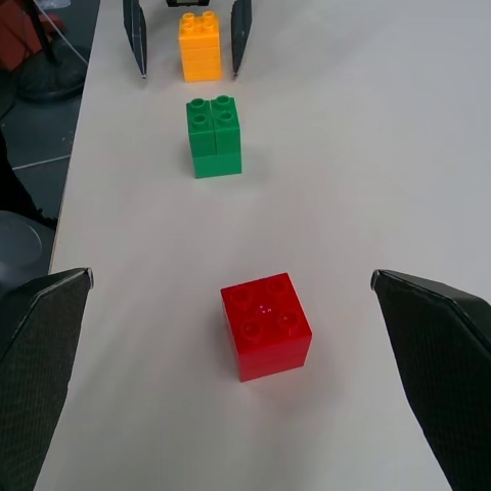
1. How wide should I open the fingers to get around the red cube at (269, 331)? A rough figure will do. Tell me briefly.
About 3 centimetres.
